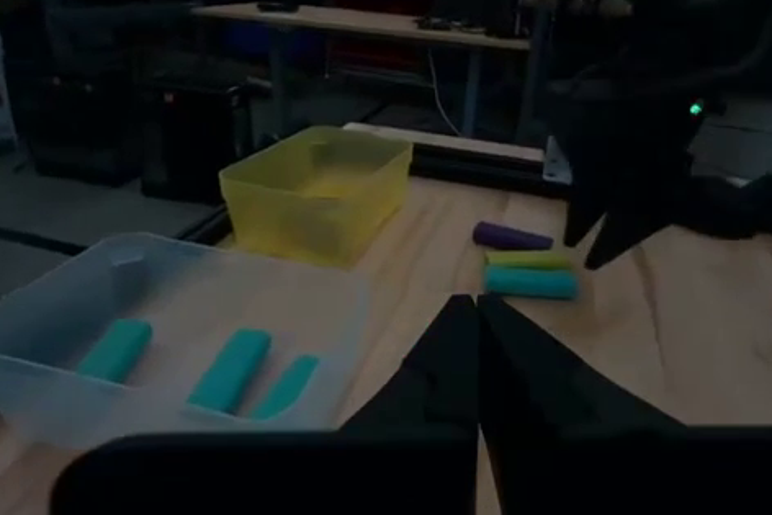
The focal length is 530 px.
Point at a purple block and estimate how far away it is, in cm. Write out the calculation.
Position in the image: (493, 236)
Edges: (473, 231), (548, 249)
Size in the image = √((548 − 473)² + (249 − 231)²) = 77 px
Actual size ≈ 7.4 cm
Distance from the camera = focal length × actual size ÷ size in the image = 530 × 7.4 ÷ 77 = 50.9 cm
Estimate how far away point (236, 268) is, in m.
0.361
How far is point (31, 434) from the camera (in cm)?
28.6
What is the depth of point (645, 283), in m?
0.487
